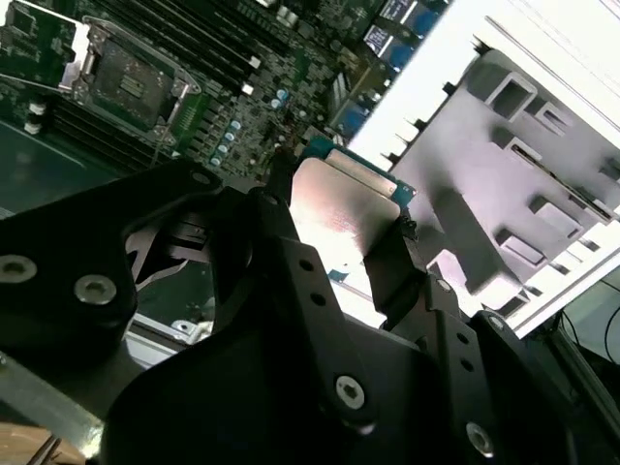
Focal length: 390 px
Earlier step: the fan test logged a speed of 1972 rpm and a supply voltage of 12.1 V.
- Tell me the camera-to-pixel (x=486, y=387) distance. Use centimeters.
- Seen from the camera, pixel (x=486, y=387) lies at a depth of 7.9 cm.
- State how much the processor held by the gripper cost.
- The photo can't show what the processor cost.
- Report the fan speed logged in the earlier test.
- 1972 rpm
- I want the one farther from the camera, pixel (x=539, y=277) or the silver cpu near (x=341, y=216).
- Between pixel (x=539, y=277) and the silver cpu near (x=341, y=216), the object deeper in the scene is pixel (x=539, y=277).
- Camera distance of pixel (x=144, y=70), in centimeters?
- The distance from the camera to pixel (x=144, y=70) is 32.1 cm.
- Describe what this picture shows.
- A black robotic gripper holds a silver-topped processor above a green circuit board with an empty-looking socket and memory slots, next to a grey plastic part.
